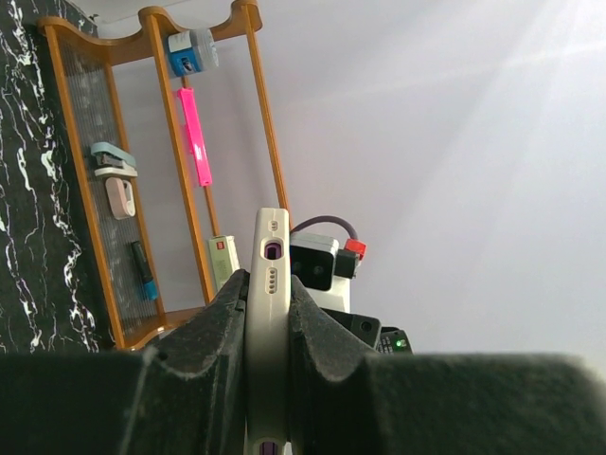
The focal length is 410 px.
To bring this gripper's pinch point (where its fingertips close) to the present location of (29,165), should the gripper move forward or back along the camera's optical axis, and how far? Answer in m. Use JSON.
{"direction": "forward", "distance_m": 0.333}

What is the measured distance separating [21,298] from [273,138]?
41.2 cm

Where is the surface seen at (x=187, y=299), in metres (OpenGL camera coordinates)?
(-0.224, -0.139, -0.780)

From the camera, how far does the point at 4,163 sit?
43.7 cm

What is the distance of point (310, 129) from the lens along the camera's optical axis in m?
0.78

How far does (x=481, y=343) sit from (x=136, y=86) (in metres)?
0.82

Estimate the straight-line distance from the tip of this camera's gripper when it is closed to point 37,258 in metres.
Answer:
0.44

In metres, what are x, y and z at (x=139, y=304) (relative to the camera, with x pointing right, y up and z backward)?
(-0.281, -0.133, -0.682)

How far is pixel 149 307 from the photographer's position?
2.358 feet

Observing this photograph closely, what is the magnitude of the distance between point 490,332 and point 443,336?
0.09m

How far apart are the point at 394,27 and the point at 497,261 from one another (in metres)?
0.47

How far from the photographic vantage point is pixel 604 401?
0.03 metres

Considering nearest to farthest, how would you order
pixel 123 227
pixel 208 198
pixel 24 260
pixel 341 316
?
pixel 341 316
pixel 24 260
pixel 123 227
pixel 208 198

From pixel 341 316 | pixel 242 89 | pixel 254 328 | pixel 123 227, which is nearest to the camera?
pixel 254 328

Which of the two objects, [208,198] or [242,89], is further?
[242,89]

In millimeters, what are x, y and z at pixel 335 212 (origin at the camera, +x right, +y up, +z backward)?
(61, 28, -795)

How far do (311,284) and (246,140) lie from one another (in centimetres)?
49.7

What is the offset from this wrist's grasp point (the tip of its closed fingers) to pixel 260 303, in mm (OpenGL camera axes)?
(2, -1, 39)

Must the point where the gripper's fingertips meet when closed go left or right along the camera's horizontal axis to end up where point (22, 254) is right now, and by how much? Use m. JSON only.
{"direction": "left", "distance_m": 0.305}

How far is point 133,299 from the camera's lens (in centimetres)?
66.6

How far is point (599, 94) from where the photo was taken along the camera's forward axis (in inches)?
30.08

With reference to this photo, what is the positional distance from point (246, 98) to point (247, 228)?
0.815 ft

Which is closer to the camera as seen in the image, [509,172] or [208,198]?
[208,198]

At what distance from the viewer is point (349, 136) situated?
0.78 meters

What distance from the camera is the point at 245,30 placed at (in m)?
0.65

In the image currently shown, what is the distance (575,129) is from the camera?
76.9 cm

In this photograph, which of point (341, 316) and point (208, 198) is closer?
point (341, 316)
